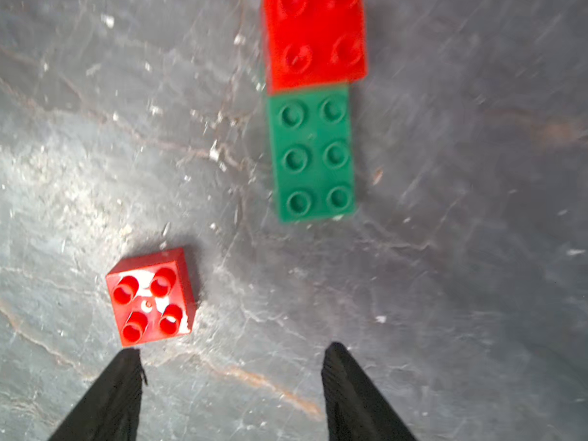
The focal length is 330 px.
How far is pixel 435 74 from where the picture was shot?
0.513 ft

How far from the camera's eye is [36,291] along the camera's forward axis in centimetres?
14.2

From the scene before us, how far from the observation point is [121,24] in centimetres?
12.5

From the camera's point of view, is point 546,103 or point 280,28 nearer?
point 280,28

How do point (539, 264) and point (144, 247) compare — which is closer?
point (144, 247)

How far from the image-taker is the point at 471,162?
0.17m

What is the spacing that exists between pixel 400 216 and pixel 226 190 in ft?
0.27

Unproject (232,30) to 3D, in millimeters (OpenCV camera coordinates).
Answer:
(-27, -78, 135)

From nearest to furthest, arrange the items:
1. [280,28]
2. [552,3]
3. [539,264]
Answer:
[280,28], [552,3], [539,264]

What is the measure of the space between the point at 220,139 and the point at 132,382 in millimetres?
96

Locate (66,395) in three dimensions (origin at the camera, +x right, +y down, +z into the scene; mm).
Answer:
(-117, 84, 155)

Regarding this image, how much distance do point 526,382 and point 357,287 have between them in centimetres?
9.8

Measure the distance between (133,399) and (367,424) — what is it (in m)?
0.06

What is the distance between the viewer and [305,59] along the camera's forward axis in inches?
4.26

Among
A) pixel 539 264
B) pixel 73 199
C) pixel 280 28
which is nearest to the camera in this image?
pixel 280 28

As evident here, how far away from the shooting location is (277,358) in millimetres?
171

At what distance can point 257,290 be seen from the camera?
0.16 m

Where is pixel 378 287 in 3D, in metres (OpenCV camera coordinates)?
(0.038, 0.029, 0.173)

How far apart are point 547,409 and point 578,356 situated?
2.9 cm

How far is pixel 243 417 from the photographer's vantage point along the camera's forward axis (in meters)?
0.17

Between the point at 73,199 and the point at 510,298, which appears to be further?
the point at 510,298

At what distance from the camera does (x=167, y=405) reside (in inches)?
6.54

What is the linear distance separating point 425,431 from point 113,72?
8.91 inches
